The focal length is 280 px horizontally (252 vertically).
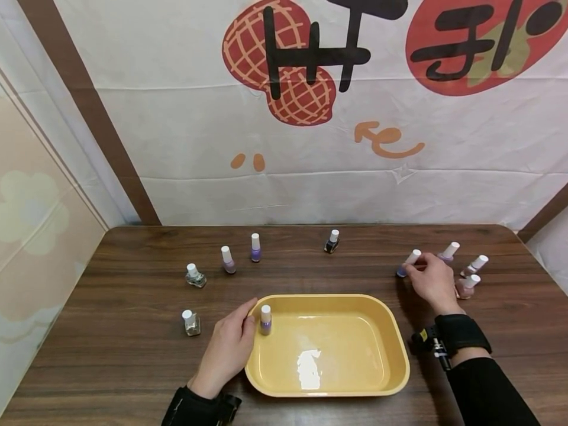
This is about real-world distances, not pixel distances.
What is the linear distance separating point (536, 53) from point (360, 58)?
27.4 centimetres

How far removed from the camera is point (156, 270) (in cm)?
60.0

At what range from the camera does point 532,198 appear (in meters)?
0.668

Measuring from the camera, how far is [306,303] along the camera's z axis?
1.784ft

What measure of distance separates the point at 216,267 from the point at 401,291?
388mm

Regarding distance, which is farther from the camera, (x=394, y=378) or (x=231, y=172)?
(x=231, y=172)

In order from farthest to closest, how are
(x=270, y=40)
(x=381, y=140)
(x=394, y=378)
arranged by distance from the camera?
(x=381, y=140), (x=394, y=378), (x=270, y=40)

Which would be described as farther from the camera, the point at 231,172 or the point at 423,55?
the point at 231,172

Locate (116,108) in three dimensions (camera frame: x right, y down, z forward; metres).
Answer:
(-0.273, -0.190, 0.456)

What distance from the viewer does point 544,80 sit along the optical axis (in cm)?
48.2

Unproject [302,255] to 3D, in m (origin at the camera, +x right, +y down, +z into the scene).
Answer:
(0.041, 0.107, 0.651)

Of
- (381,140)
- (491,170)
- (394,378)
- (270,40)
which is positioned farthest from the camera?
(491,170)

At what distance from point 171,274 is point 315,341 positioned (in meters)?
0.328

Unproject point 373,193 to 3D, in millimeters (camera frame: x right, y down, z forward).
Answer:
(206, -50, 665)

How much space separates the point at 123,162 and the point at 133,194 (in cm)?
10.2

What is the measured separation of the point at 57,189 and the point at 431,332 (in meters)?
0.710

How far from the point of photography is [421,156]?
589 mm

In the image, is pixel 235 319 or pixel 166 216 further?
pixel 166 216

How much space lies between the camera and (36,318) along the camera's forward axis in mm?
478

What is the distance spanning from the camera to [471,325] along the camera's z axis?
418 mm

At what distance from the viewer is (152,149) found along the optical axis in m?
0.515

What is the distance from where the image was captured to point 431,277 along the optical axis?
1.625ft

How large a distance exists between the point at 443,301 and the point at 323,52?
46.6 cm
